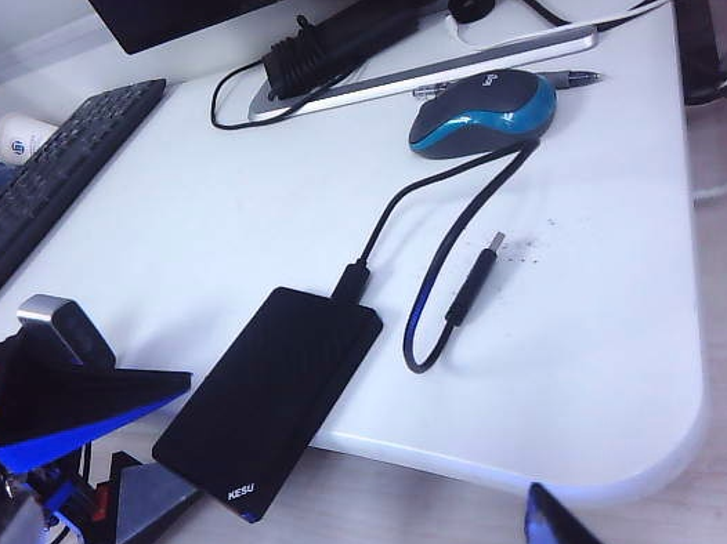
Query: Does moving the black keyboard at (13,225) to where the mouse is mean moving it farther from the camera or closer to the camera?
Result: closer
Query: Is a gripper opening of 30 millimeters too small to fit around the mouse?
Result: yep
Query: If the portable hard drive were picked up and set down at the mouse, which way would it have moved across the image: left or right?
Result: right
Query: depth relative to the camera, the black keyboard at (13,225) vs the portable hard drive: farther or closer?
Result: farther
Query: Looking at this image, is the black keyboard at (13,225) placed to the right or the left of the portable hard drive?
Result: left
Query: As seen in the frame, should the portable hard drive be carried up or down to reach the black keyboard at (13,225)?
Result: up
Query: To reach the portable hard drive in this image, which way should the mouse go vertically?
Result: down
